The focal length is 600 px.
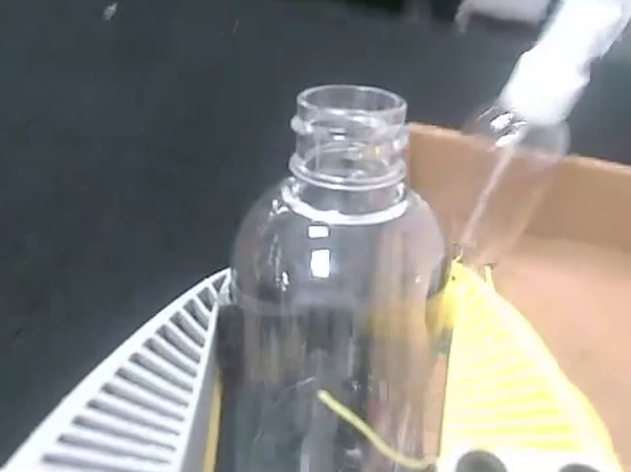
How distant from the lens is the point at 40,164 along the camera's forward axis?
1.086 ft

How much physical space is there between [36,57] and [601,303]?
0.386 metres

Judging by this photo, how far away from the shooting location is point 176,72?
1.376 ft

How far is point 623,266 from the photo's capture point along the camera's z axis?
0.342 metres

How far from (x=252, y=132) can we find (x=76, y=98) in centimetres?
11.2

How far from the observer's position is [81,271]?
28.4 centimetres

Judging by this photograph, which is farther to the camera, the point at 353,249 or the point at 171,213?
the point at 171,213

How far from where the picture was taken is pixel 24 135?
1.138 feet

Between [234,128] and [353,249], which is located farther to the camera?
[234,128]

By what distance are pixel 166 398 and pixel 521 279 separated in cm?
26.7

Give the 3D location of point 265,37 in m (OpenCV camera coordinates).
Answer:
(-0.040, -0.159, 0.476)

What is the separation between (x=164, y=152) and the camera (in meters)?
0.351

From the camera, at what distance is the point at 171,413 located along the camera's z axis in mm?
93

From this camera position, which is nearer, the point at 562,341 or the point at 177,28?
the point at 562,341

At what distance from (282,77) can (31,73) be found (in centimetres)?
16.7

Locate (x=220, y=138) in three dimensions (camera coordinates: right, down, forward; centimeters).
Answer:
(-5.9, -6.0, 37.0)

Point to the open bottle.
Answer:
[347, 171]

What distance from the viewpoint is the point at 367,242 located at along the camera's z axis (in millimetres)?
103
